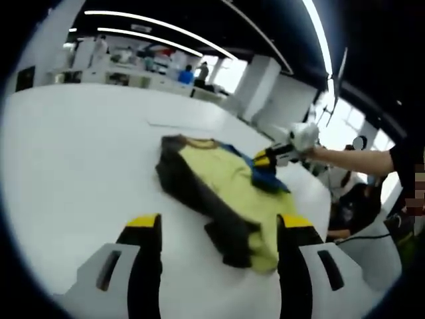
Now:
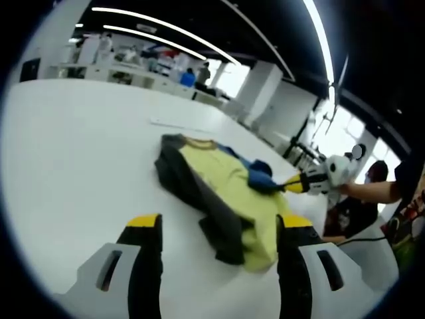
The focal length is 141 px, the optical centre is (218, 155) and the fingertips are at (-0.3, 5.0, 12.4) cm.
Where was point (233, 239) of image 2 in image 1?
[239, 243]
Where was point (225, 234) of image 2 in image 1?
[231, 238]
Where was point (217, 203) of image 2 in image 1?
[220, 205]
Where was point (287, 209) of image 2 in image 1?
[293, 208]
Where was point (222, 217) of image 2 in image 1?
[227, 220]
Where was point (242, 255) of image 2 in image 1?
[248, 258]
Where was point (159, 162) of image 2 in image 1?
[160, 166]
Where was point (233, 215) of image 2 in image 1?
[237, 218]
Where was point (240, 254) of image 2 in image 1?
[247, 257]
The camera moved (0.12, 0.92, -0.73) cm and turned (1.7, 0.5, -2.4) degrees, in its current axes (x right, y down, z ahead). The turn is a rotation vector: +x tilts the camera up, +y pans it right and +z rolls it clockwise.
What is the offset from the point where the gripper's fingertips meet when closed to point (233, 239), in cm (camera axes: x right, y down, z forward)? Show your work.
In image 1: (239, 243)
Lens distortion: too large to triangulate
Estimated depth ≈ 15.3 cm
Right of the camera ≈ 1.9 cm
Down from the camera ≈ 10.4 cm
Offset = (right, down, depth) − fingertips = (1.9, 10.4, 15.3) − (-0.3, 5.0, 12.4) = (2.2, 5.4, 2.9) cm
Between the fingers? no
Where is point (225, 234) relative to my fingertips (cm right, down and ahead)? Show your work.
In image 1: (231, 238)
Lens distortion: too large to triangulate
Estimated depth ≈ 16.0 cm
Right of the camera ≈ 0.9 cm
Down from the camera ≈ 10.0 cm
Offset = (right, down, depth) − fingertips = (0.9, 10.0, 16.0) − (-0.3, 5.0, 12.4) = (1.2, 5.0, 3.6) cm
Between the fingers? no
